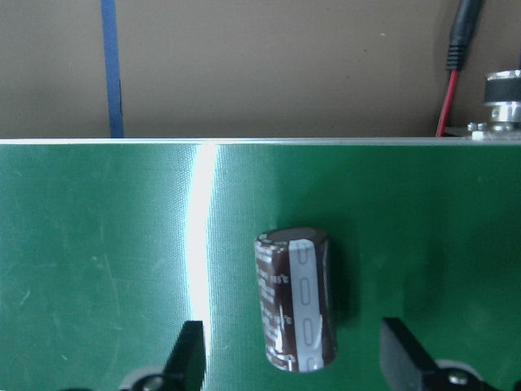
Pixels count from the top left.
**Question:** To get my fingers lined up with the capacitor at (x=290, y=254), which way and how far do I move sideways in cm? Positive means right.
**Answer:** -0.1

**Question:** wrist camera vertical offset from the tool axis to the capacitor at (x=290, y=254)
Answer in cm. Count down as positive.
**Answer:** -3.7

